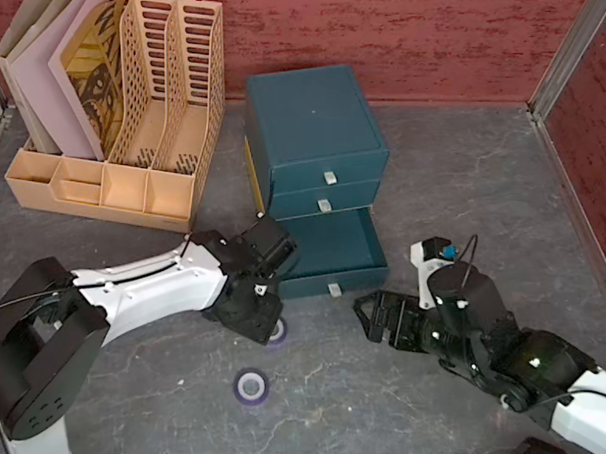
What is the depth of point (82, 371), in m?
0.483
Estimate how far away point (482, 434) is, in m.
0.821
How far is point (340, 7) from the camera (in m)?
1.082
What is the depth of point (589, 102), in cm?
110.9
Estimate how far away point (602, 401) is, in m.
0.523
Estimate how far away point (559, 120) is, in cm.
122.4
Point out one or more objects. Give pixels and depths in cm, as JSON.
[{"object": "purple tape roll", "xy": [251, 386], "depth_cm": 85.7}, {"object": "yellow patterned book", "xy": [93, 63], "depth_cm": 100.6}]
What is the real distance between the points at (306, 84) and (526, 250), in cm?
49.7
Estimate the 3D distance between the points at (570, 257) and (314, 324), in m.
0.481
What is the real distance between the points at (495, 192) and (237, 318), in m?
0.607
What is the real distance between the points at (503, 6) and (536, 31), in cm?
9.6
